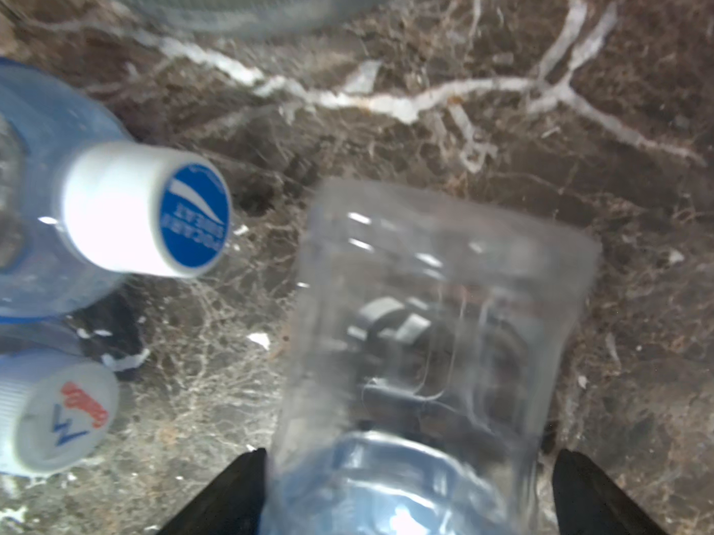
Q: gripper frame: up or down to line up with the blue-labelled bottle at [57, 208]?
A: up
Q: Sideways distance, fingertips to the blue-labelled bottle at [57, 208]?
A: 7.7 centimeters to the left
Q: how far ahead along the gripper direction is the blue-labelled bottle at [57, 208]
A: 1.4 centimeters
